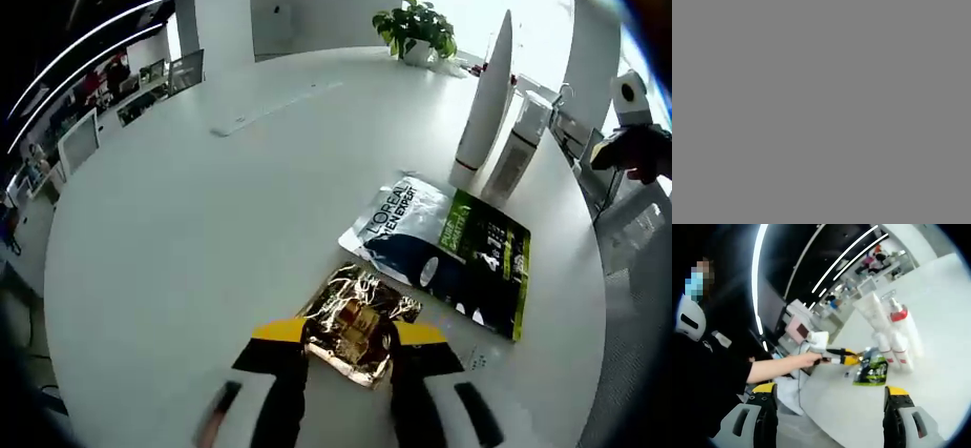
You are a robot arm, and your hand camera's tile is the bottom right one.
distance from camera to pixel (820, 323) (metres):
3.90
distance from camera to the white tube at (872, 312) (metres):
0.18
distance from camera to the pouch at (872, 370) (metres):
0.26
distance from camera to the red-collared pump bottle at (901, 324) (metres):
0.14
distance from camera to pixel (798, 283) (metres):
3.58
distance from camera to pixel (842, 287) (metres):
4.65
